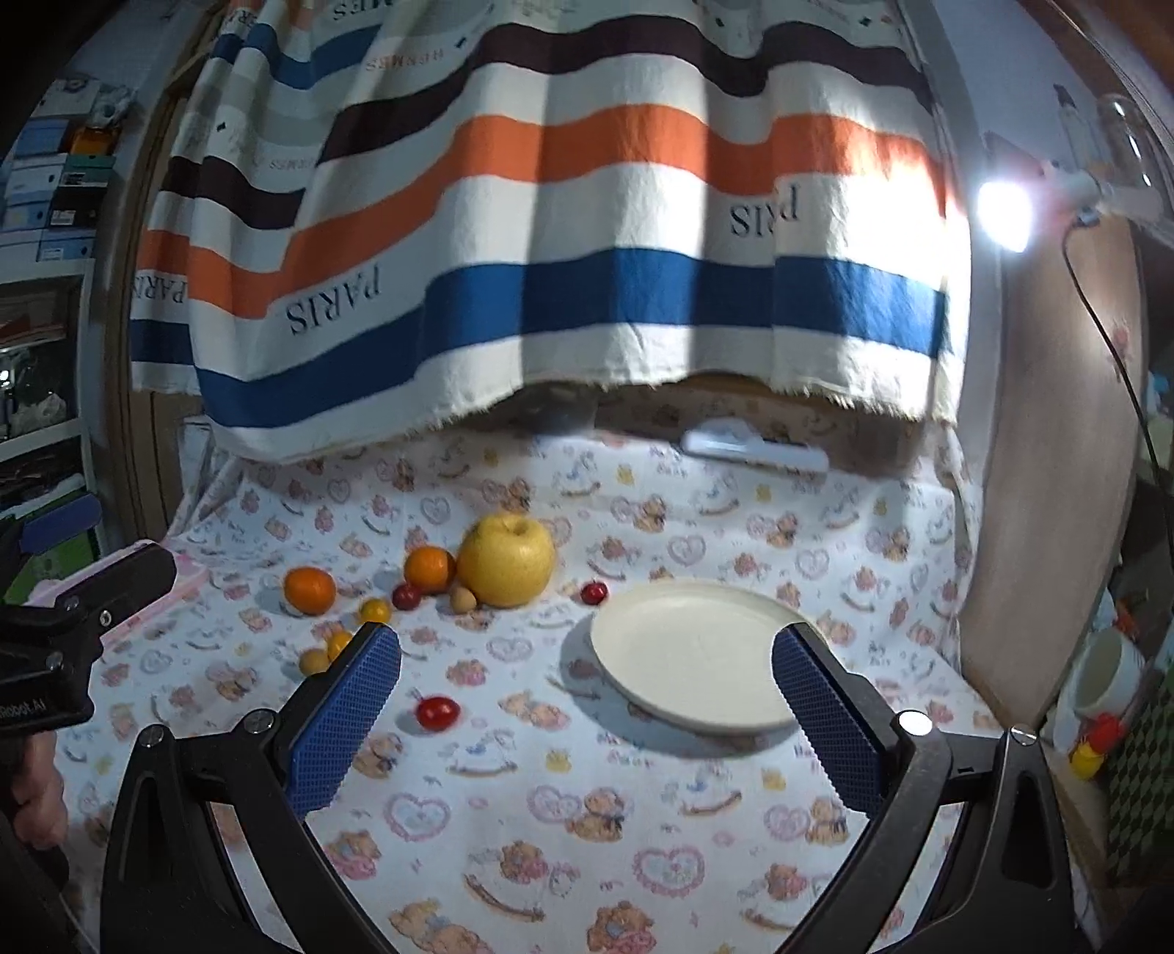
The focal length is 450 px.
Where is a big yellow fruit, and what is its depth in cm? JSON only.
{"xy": [507, 558], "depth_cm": 37.3}
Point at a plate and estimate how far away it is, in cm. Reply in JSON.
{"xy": [682, 647], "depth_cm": 34.5}
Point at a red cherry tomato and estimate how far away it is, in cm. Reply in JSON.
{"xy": [438, 713], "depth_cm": 24.2}
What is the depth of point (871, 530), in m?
0.390
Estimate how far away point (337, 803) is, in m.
0.173
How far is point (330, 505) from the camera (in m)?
0.479
